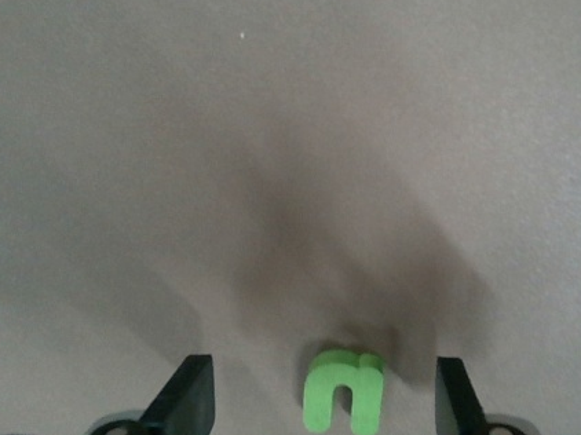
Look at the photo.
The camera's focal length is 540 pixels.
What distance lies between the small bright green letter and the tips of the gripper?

Approximately 0.018 metres.

